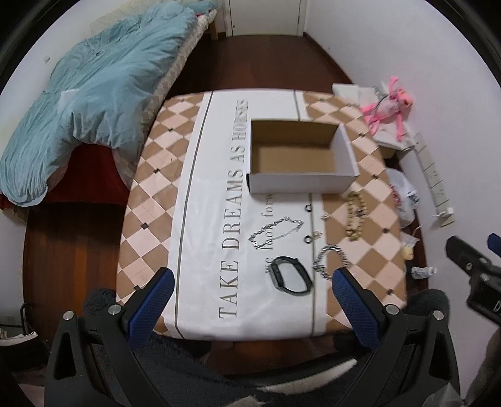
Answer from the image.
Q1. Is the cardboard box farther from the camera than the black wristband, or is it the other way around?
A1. cardboard box

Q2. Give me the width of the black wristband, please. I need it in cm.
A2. 5.6

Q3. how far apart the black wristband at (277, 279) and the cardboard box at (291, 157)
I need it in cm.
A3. 22.6

